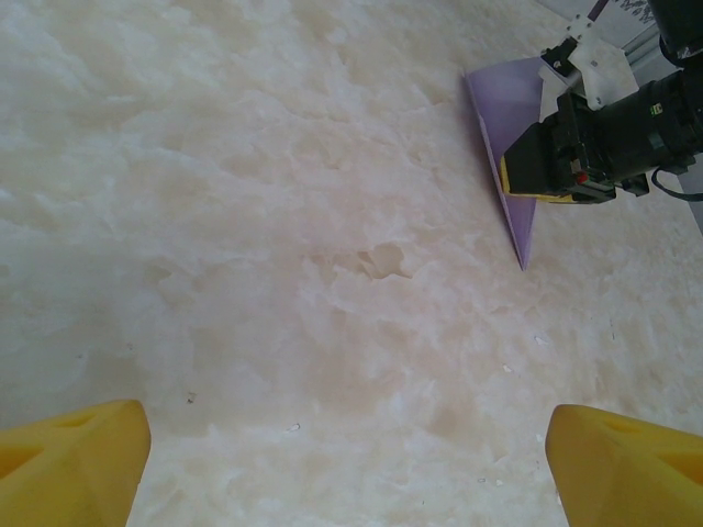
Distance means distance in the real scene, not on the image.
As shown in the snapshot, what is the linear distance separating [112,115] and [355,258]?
0.17 m

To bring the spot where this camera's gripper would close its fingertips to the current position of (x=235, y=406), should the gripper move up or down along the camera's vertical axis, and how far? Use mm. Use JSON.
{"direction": "down", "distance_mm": 38}

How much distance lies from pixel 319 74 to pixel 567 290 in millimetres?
296

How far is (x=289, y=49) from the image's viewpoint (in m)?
0.33

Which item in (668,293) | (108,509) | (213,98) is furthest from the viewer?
(668,293)

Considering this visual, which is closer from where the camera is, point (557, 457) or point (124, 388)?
point (557, 457)

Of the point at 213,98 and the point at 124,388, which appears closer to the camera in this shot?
the point at 124,388

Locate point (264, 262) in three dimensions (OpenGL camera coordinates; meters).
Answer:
(-0.048, 0.003, -0.259)

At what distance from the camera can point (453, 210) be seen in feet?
1.19

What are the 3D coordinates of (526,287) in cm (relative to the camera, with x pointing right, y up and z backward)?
(15.9, -1.7, -37.7)

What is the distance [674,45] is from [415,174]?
0.18 meters

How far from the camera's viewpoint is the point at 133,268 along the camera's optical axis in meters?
0.22

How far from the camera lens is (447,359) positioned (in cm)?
30.3

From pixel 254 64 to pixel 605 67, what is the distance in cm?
62.4

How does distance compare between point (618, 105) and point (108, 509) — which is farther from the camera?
point (618, 105)

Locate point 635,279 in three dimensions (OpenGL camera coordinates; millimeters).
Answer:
(327, -14, -480)

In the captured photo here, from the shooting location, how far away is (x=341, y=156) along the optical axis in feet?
1.05

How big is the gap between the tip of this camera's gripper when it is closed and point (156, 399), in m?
0.15

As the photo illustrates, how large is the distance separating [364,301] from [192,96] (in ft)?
0.56

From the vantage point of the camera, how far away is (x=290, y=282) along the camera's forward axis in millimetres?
263

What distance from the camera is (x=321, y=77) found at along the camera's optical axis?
13.36 inches

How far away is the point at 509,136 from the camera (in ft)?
1.35

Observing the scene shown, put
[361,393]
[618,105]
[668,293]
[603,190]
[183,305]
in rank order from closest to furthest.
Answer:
[183,305]
[361,393]
[618,105]
[603,190]
[668,293]

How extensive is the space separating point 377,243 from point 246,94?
0.14 metres

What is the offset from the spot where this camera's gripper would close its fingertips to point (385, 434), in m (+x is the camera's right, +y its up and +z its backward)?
(0.024, -0.066, -0.165)

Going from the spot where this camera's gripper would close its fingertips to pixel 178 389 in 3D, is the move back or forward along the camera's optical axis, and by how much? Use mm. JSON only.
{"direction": "forward", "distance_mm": 118}

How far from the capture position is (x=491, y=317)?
1.116 feet
